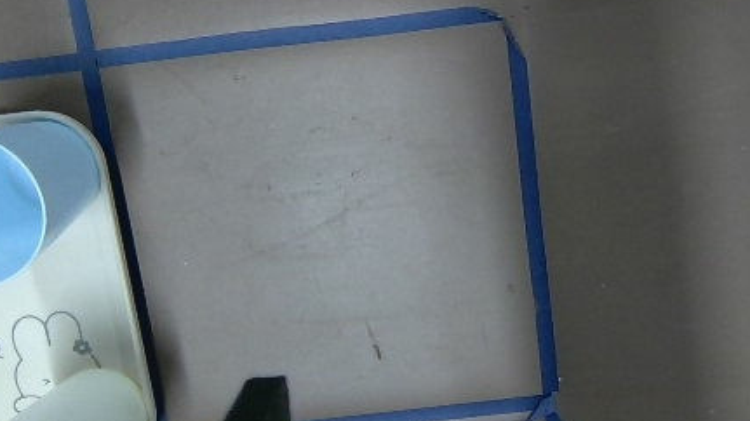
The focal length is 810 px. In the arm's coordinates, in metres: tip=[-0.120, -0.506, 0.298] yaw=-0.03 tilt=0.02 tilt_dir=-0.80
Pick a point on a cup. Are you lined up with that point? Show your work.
Cup: pixel (2, 187)
Where the gripper would land: (497, 134)
Error right in the picture ≈ -0.280 m
Error up in the picture ≈ -0.021 m
Picture right, in the arm's axes = (cos(yaw), sin(yaw)) = (cos(-0.03), sin(-0.03)) = (1.000, -0.030)
Picture up, in the arm's axes = (-sin(yaw), cos(yaw)) = (0.030, 1.000)
Move = error right × picture right + error up × picture up = -0.280 × (1.000, -0.030) + (-0.021) × (0.030, 1.000) = (-0.281, -0.013) m
New position = tip + move = (-0.120, -0.506) + (-0.281, -0.013) = (-0.401, -0.519) m
Distance to move = √((-0.281)² + (-0.013)²) = 0.281 m
Lined up (within 0.02 m)? 0.281 ≥ 0.02, so no
